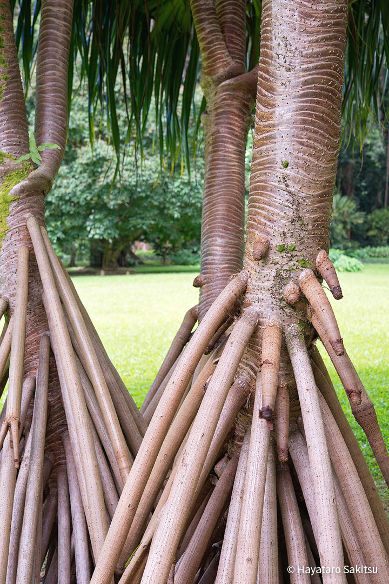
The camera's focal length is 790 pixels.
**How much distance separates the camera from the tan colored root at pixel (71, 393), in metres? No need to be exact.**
~2.39 m

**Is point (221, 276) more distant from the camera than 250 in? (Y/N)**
N

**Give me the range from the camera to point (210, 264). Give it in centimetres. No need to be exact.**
~266 cm

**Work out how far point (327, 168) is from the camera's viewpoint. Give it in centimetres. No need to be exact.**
~232 cm

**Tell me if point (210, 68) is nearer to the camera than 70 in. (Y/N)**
N

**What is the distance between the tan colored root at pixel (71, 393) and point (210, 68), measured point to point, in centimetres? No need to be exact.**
~117 cm

